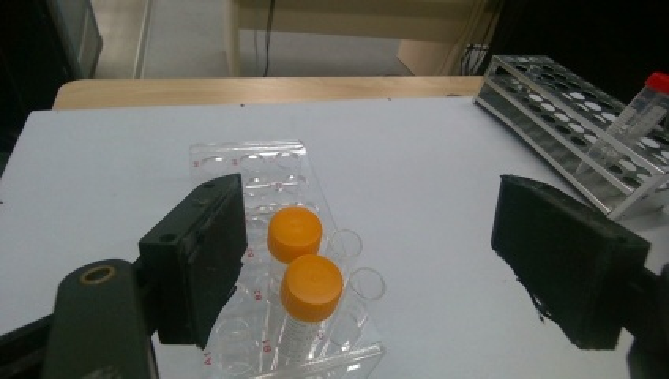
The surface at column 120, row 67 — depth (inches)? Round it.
66

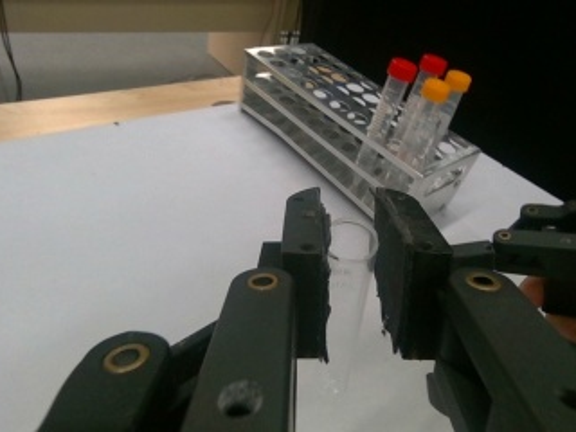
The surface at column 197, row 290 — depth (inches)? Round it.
11

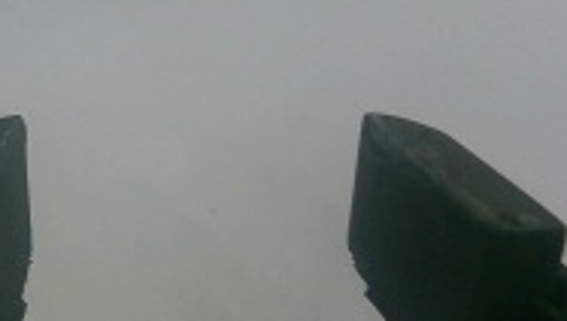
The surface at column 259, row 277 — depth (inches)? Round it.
8

